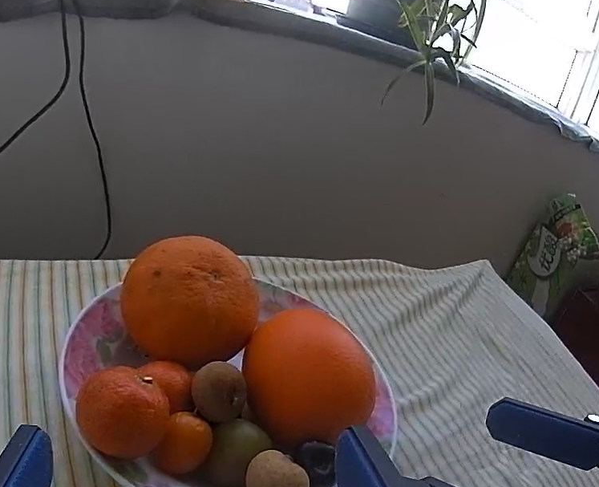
I need the actual distance from the point at (54, 85) to the kiwi at (218, 390), not the on-screen one. [cm] Just the number. 36.2
Is it the green fruit at (238, 452) or the flowered plate at (88, 336) that's farther from the camera? flowered plate
depth of the tangerine at (122, 412)
[cm] Just the number. 16.4
Less than 100 centimetres between the lens and the point at (287, 128)? Reply YES or NO. YES.
Depth to the brown longan at (277, 480), please. [cm] Just the number. 18.0
What's the camera-distance offset of the point at (553, 471) beyond the kiwi at (218, 390) in cm? Just the number. 9.1
